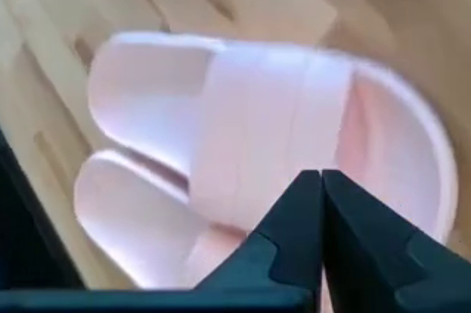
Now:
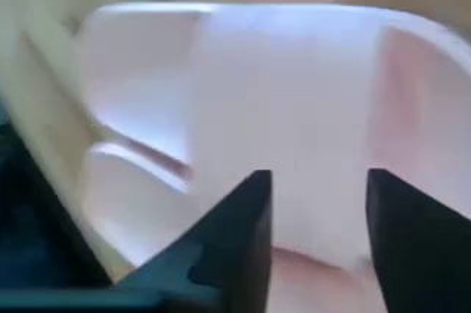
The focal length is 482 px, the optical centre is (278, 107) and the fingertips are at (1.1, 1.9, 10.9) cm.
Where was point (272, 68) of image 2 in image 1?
[266, 92]
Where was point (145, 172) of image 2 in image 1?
[143, 179]
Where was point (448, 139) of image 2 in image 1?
[391, 155]
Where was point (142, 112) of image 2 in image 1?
[145, 128]
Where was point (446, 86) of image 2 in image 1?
[394, 118]
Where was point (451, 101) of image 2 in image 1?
[396, 129]
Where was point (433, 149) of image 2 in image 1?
[380, 165]
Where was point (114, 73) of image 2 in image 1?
[124, 92]
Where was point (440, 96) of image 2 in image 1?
[389, 125]
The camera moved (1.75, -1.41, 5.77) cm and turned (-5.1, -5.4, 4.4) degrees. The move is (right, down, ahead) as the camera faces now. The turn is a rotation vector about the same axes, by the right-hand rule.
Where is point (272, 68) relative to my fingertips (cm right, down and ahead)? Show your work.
In image 1: (266, 92)
Lens distortion: small
Corrected for the turn = (266, 92) rotated by (5.1, 5.4, -4.4) degrees = (309, 48)
Parallax in x = 309 - 272 = 37 px
Pixels from centre = 309 - 278 = 31 px
Depth = (focal length × move right - pixels from centre × move ahead) / parallax = (482 × 1.75 - 31 × 5.77) / 37 = (843.5 - 178.87) / 37 = 664.63 / 37 = 18.0 cm
Right of the camera = (x - centre x) × depth / focal length = (272 - 278) × 18.0 / 482 = -0.2 cm
Down from the camera = (y - centre y) × depth / focal length = (68 - 107) × 18.0 / 482 = -1.5 cm
From the fingertips = (right, down, depth) - fingertips = (-0.2, -1.5, 18.0) - (1.1, 1.9, 10.9) = (-1.3, -3.4, 7.1) cm
Between the fingers? no
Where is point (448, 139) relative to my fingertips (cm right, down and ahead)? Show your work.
In image 1: (391, 155)
Lens distortion: small
Corrected for the turn = (391, 155) rotated by (5.1, 5.4, -4.4) degrees = (441, 102)
Parallax in y = 102 - 139 = -37 px
Pixels from centre = 102 - 107 = -5 px
Depth = (focal length × move down - pixels from centre × move ahead) / parallax = (482 × (-1.41) - (-5) × 5.77) / (-37) = (-679.62 - (-28.85)) / (-37) = -650.77 / (-37) = 17.6 cm
Right of the camera = (x - centre x) × depth / focal length = (448 - 278) × 17.6 / 482 = 6.2 cm
Down from the camera = (y - centre y) × depth / focal length = (139 - 107) × 17.6 / 482 = 1.2 cm
From the fingertips = (right, down, depth) - fingertips = (6.2, 1.2, 17.6) - (1.1, 1.9, 10.9) = (5.1, -0.7, 6.7) cm
Between the fingers? no
